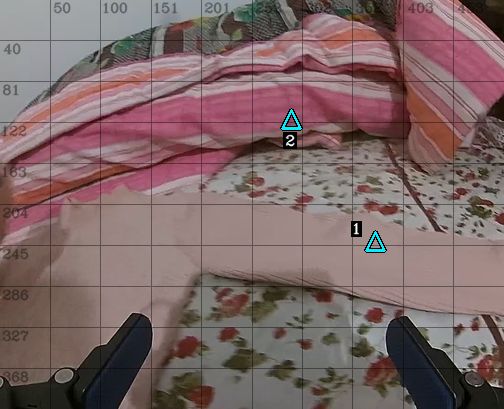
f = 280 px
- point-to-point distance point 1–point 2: 24.7 cm.
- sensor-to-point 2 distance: 40.9 cm.
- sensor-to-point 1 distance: 22.6 cm.
